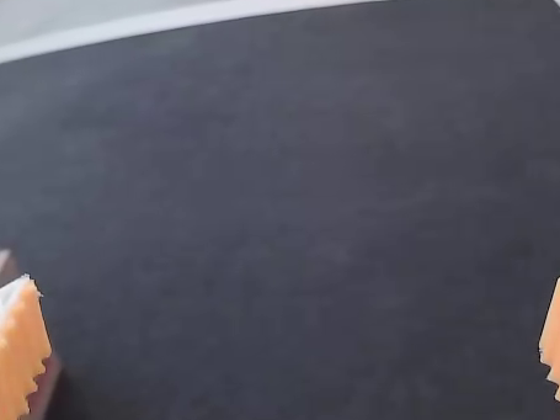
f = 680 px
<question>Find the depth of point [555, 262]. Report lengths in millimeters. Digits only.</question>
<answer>390</answer>
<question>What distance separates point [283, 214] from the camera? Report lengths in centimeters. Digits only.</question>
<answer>49.2</answer>
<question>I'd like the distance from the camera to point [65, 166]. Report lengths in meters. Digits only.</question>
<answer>0.631</answer>
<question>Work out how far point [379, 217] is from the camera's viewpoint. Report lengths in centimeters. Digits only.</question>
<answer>46.7</answer>
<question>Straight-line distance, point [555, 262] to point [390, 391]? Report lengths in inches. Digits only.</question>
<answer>5.5</answer>
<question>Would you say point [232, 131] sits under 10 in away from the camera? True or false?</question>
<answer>False</answer>
